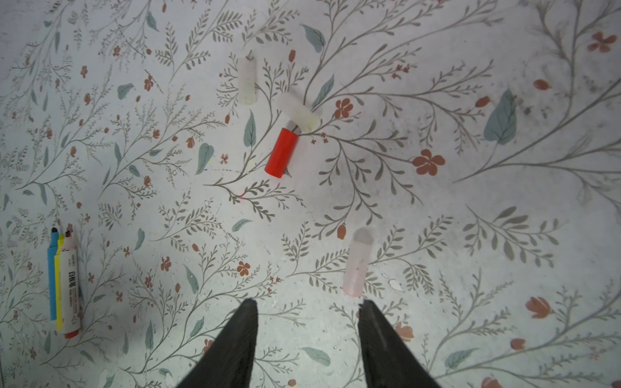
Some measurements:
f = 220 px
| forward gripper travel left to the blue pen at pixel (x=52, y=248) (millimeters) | 179 |
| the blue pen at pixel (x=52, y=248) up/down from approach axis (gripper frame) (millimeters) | 121 down |
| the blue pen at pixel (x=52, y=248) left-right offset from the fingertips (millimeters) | 358 left |
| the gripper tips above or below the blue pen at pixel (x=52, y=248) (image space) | below |
